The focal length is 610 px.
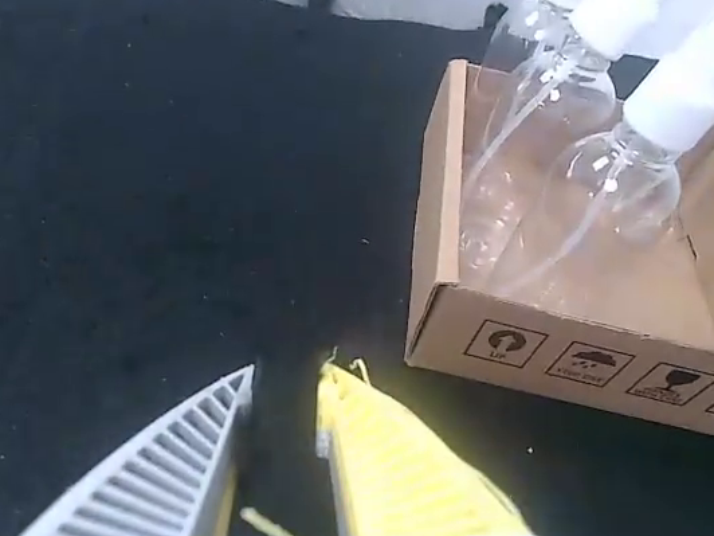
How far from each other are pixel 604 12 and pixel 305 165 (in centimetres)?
15.9

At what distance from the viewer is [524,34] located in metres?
0.262

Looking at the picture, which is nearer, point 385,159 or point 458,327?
point 458,327

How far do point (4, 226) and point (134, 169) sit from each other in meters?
0.064

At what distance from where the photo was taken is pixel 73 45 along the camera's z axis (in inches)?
13.79

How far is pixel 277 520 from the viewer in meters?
0.199

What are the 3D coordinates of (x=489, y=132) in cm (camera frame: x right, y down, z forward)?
(5.6, -5.7, 26.1)

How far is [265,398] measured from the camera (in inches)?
8.92

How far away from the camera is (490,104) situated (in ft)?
0.956

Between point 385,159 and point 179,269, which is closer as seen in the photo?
point 179,269

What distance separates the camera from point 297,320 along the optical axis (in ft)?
0.828

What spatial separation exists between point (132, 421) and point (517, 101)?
191 mm

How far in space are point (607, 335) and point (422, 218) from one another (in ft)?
0.347

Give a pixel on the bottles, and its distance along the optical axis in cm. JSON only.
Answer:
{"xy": [580, 195], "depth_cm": 20.4}

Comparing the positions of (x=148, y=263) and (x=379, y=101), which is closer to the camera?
(x=148, y=263)

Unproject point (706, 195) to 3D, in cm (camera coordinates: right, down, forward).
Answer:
(17.7, -3.7, 32.1)

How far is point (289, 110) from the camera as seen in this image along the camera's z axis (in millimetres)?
346

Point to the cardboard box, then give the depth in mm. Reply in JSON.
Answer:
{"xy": [435, 223], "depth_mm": 242}

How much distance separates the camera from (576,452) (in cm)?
23.5
